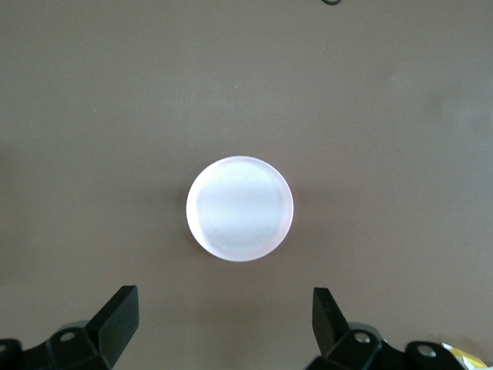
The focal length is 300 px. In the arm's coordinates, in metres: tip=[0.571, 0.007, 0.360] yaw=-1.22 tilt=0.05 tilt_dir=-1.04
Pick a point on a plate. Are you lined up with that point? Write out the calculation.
Plate: at (240, 207)
Where the gripper would land: (229, 198)
Gap right in the picture ≈ 0.019 m
Gap up in the picture ≈ -0.018 m
Picture right, in the arm's axes = (cos(yaw), sin(yaw)) = (cos(-1.22), sin(-1.22)) = (0.344, -0.939)
Picture up, in the arm's axes = (-sin(yaw), cos(yaw)) = (0.939, 0.344)
Move = gap right × picture right + gap up × picture up = 0.019 × (0.344, -0.939) + (-0.018) × (0.939, 0.344) = (-0.010, -0.024) m
New position = tip + move = (0.571, 0.007) + (-0.010, -0.024) = (0.561, -0.017) m
Length of the move = √((-0.010)² + (-0.024)²) = 0.026 m
Lined up (within 0.02 m)? 0.026 ≥ 0.02, so no
